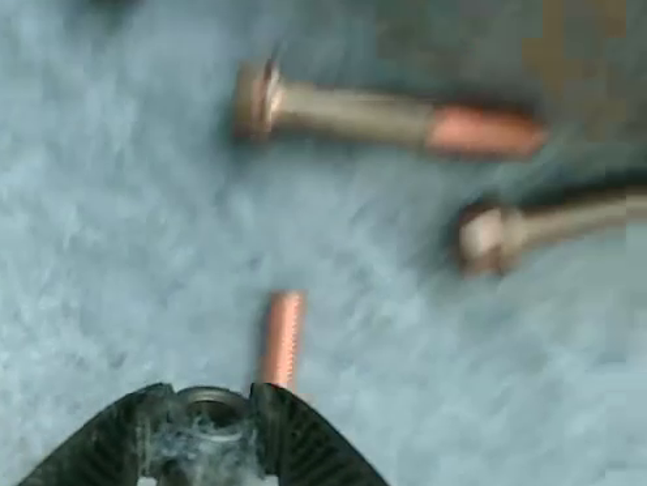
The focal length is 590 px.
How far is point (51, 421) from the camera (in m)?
0.171
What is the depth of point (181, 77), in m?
0.147
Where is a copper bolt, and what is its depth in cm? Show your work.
Pixel: (271, 102)
Edges: (235, 99), (531, 119)
Apparent span = sqrt((531 - 235)^2 + (119 - 99)^2) = 297 px
Real span: about 7.1 cm
Distance from the camera = focal length * real span / apparent span = 590 * 7.1 / 297 = 14.1 cm
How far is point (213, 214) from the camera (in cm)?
15.5
